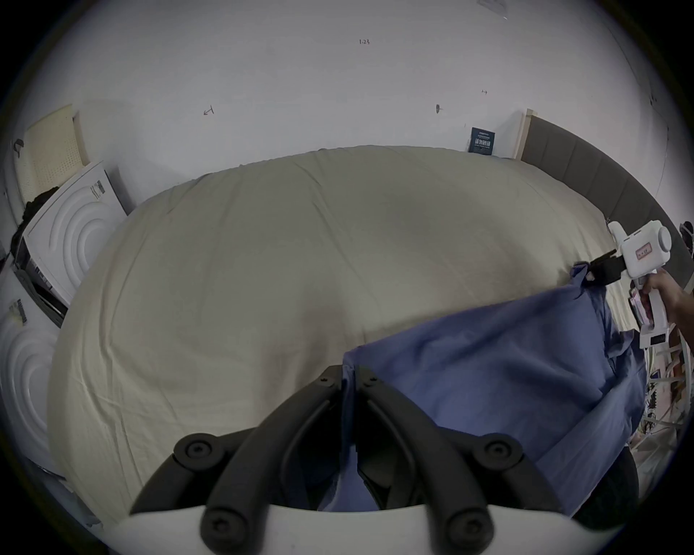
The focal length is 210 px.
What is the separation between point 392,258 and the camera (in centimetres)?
27.1

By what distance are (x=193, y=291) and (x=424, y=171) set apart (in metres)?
0.593

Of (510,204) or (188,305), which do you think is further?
(510,204)

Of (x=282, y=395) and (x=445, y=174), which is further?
(x=445, y=174)

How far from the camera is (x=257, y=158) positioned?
2.373ft

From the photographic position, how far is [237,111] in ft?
1.838

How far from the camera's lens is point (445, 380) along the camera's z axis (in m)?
0.155

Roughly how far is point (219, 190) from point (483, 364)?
2.228 feet

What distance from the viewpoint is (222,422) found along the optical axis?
14.2 centimetres

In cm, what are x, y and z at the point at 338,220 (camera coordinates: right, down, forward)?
(-1.4, -9.5, 33.2)

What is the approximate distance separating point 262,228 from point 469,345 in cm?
34.4

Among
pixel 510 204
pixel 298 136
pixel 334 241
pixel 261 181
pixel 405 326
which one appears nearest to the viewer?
pixel 405 326

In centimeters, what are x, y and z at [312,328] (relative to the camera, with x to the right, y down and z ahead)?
(-3.7, 5.3, 20.9)

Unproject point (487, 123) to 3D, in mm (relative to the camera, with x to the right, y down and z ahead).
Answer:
(737, -816, 709)

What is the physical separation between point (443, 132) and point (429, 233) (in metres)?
0.846

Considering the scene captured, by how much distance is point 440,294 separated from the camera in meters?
0.230

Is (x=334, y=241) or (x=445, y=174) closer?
(x=334, y=241)

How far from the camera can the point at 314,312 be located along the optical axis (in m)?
0.221

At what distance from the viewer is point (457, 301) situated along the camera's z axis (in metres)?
0.223

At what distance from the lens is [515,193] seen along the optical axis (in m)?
0.439

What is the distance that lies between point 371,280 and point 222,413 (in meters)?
0.223

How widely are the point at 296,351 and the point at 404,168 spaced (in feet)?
1.768

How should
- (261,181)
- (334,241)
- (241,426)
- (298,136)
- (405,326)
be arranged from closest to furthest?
(241,426) < (405,326) < (334,241) < (261,181) < (298,136)
